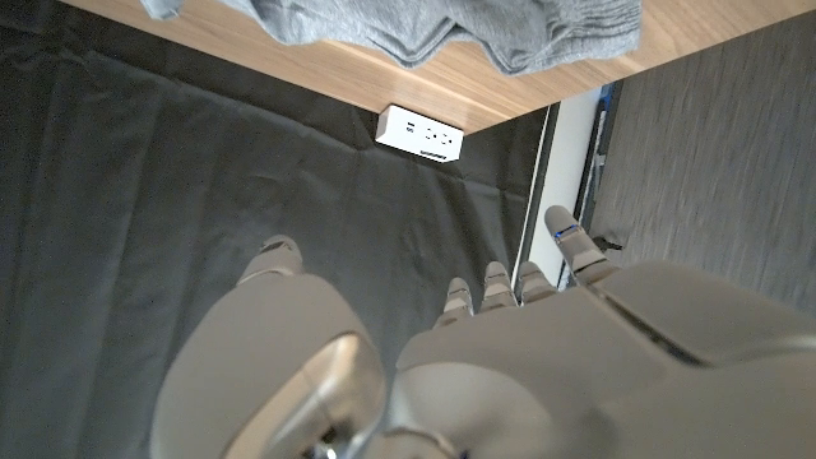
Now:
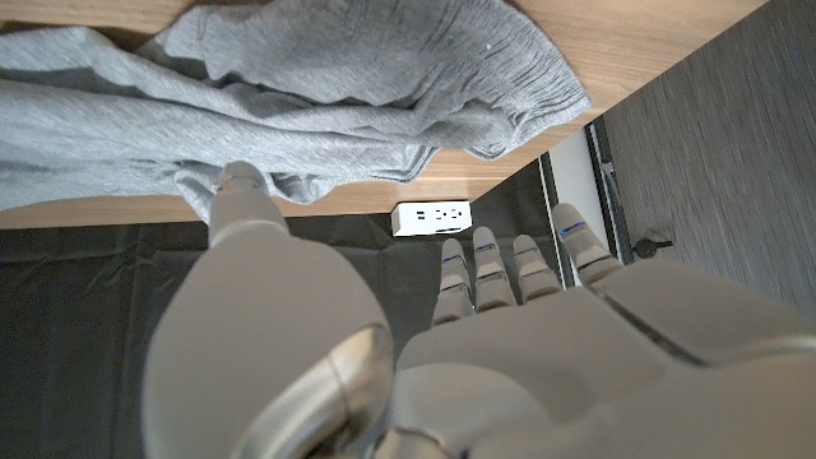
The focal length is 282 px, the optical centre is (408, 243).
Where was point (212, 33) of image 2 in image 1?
out of view
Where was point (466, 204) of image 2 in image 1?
[459, 134]
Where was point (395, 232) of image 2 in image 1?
[378, 137]
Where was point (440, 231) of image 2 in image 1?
[424, 153]
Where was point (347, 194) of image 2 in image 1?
[336, 67]
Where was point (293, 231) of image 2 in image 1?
[266, 91]
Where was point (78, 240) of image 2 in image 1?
out of view
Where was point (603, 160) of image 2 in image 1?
[599, 150]
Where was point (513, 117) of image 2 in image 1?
[550, 27]
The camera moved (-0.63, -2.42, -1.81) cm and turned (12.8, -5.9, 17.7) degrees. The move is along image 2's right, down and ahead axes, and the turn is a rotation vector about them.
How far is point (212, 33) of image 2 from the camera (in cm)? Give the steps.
In image 1: out of view, so can't triangulate
Depth by eye: about 15.0 cm
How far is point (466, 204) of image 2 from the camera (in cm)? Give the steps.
In image 1: (459, 134)
Lens distortion: small, but non-square pixels can throw off triangulation
Depth by eye: about 53.6 cm
